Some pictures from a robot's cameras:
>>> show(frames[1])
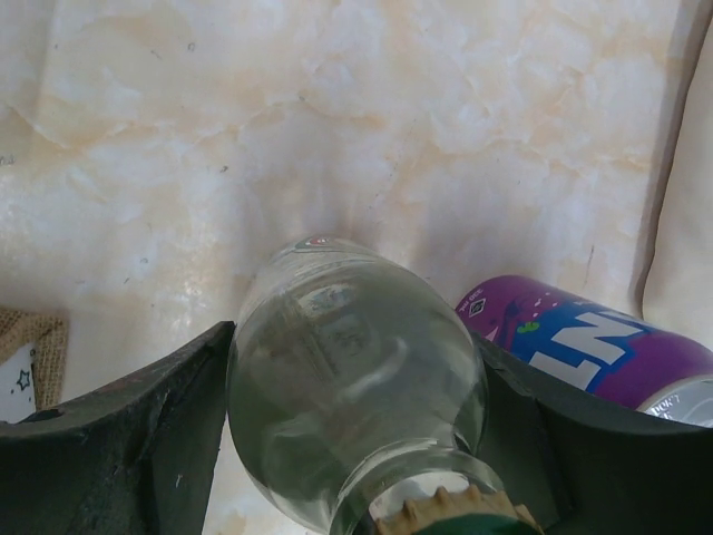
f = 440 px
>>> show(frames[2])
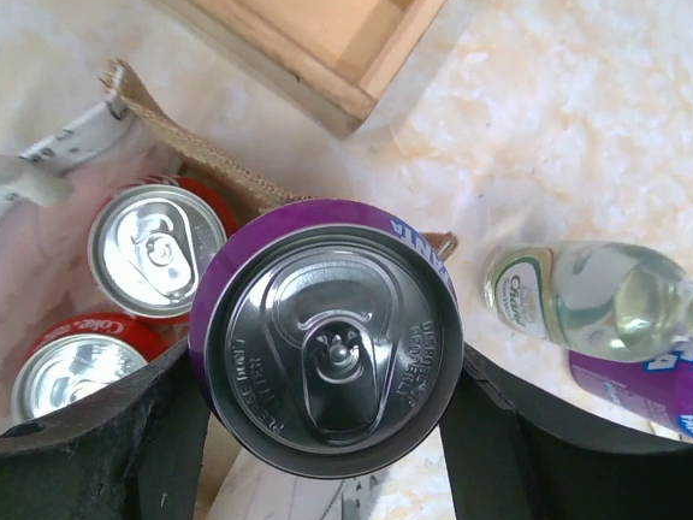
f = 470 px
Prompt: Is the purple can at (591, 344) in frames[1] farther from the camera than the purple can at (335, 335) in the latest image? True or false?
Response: true

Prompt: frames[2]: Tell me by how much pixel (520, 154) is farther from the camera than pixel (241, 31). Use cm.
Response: 9.8 centimeters

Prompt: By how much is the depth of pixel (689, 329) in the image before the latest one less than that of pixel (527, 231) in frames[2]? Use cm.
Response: 13.6 centimeters

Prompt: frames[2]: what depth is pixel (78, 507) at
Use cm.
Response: 6.1 centimeters

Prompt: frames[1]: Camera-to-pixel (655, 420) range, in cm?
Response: 7.0 centimeters

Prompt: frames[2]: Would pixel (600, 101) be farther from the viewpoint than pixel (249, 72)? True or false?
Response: true

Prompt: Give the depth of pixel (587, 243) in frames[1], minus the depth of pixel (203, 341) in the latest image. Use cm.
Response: 13.1 centimeters

